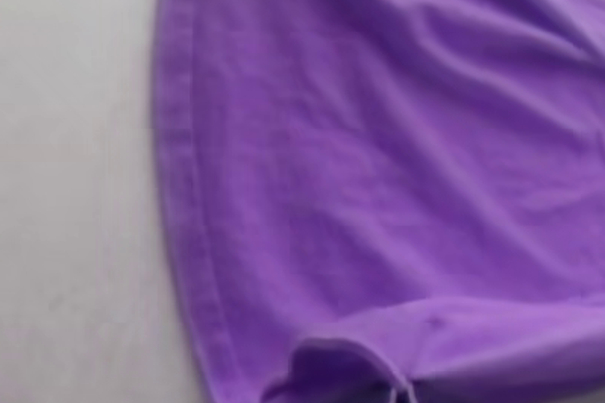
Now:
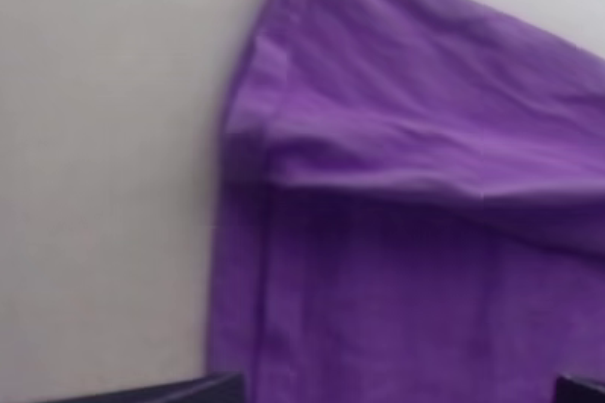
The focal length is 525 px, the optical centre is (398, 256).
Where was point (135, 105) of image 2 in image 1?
[20, 42]
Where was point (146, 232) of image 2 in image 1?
[31, 168]
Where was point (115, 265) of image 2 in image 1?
[4, 204]
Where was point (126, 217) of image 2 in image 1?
[12, 155]
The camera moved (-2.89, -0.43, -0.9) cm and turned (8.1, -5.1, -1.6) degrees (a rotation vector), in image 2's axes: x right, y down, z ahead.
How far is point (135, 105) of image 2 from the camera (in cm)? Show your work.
Same point in image 1: (20, 42)
Lens distortion: too large to triangulate
Depth by eye ≈ 20.2 cm
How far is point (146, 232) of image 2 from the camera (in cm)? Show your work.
Same point in image 1: (31, 168)
Lens distortion: too large to triangulate
Depth by eye ≈ 20.0 cm
